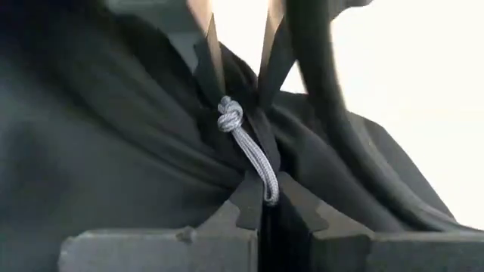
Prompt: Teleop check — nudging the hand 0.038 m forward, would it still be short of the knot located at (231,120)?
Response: No

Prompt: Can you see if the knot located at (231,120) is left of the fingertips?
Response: Yes

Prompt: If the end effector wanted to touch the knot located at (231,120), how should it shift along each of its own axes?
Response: 0.016 m left, 0.022 m up and 0.015 m forward

